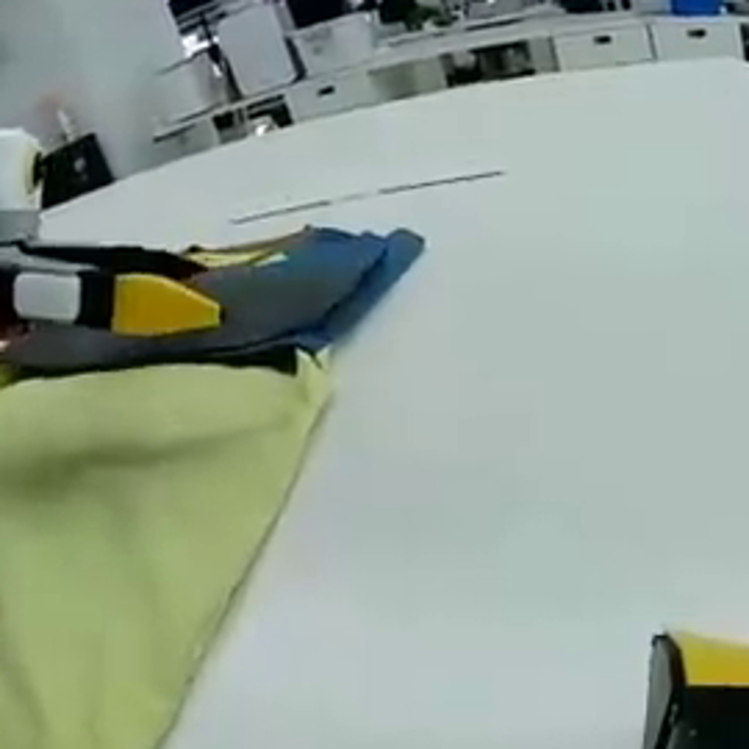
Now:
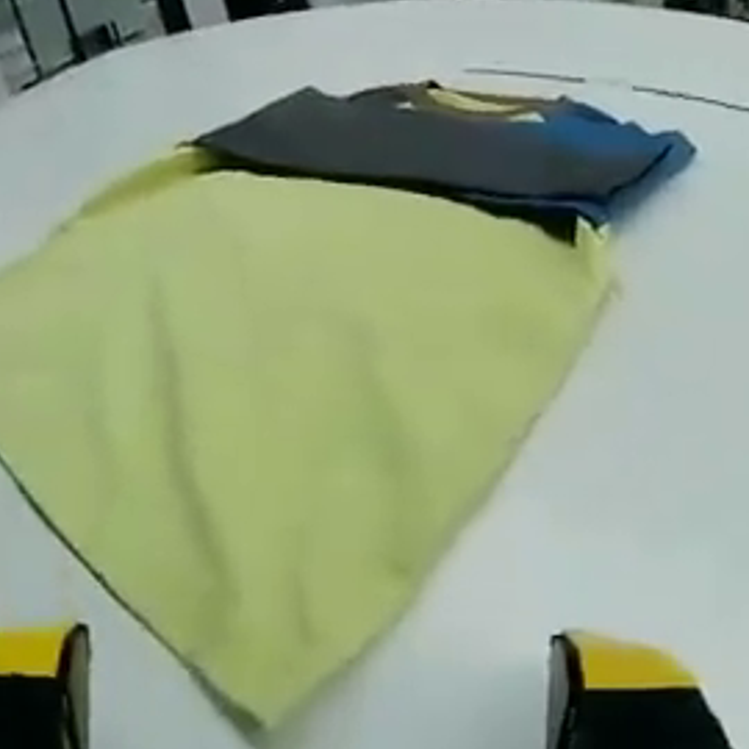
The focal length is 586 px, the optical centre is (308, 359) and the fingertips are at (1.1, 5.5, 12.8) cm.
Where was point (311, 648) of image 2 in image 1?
out of view
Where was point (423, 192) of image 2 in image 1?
[173, 362]
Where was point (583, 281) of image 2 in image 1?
[302, 406]
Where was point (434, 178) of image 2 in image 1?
[180, 348]
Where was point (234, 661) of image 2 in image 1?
out of view
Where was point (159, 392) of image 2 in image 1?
out of view
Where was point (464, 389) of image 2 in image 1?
[207, 528]
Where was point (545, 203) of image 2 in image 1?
[268, 346]
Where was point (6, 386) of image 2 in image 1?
out of view
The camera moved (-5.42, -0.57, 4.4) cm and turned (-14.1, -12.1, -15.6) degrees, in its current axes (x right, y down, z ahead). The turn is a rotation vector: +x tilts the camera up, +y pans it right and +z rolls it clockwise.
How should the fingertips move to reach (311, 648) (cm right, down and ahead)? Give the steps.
Match in image 1: out of view, so can't triangulate
Depth by eye ≈ 13.0 cm
Right of the camera ≈ 0.1 cm
Down from the camera ≈ 7.0 cm
Offset = (right, down, depth) - fingertips = (0.1, 7.0, 13.0) - (1.1, 5.5, 12.8) = (-1.0, 1.5, 0.2) cm
Would closing now pinch that exact spot? maybe
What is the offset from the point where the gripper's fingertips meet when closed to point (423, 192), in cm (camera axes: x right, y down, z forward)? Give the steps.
Match in image 1: (173, 362)
Lens distortion: small
With the camera's turn undone = (173, 362) rotated by (14.1, 12.1, 15.6) degrees = (320, 198)
Shift in x = 320 - 423 = -103 px
Pixels from centre = 320 - 308 = 12 px
Depth = (focal length · move right - pixels from centre · move ahead) / shift = (586 · (-5.42) - 12 · 4.4) / (-103) = (-3176.12 - 52.8) / (-103) = -3228.92 / (-103) = 31.3 cm
Right of the camera ≈ 6.4 cm
Down from the camera ≈ -9.3 cm
Offset = (right, down, depth) - fingertips = (6.4, -9.3, 31.3) - (1.1, 5.5, 12.8) = (5.3, -14.8, 18.5) cm
Would closing now pinch that exact spot? no
